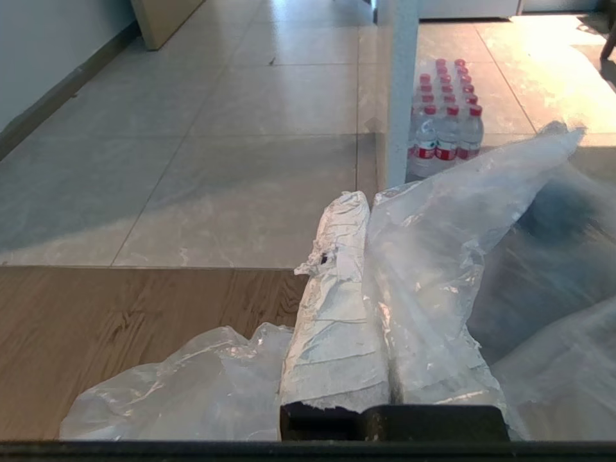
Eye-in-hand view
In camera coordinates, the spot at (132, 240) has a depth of one hundred thirteen centimetres.
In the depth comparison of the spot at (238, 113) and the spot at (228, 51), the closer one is the spot at (238, 113).
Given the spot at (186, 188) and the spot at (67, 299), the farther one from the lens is the spot at (186, 188).
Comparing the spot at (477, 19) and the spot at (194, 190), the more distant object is the spot at (477, 19).
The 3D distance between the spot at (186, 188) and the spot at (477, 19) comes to one hundred eighty-seven centimetres.
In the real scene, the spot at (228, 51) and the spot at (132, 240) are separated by one hundred thirty-three centimetres, point to point.
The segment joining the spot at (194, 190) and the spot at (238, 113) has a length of forty-eight centimetres.
